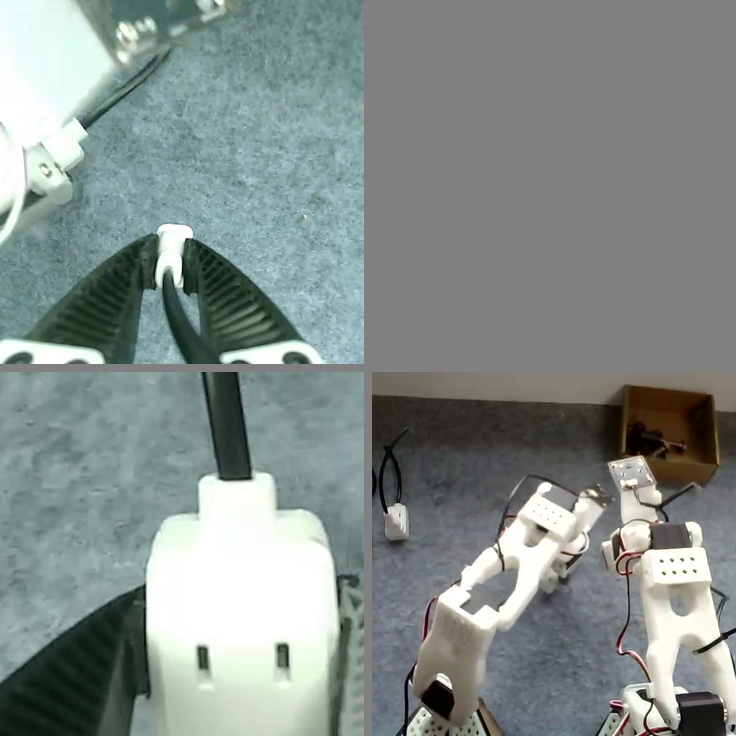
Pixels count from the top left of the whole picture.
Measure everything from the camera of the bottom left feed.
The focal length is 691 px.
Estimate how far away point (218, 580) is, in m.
0.11
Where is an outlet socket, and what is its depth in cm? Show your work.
Position in the image: (243, 676)
Edges: (148, 646), (335, 646)
Apparent size = 335 - 148 = 187 px
Real size ≈ 3.0 cm
Depth = focal length * real size / apparent size = 691 * 3.0 / 187 = 11.1 cm
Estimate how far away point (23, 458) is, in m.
0.13
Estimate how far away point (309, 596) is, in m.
0.11
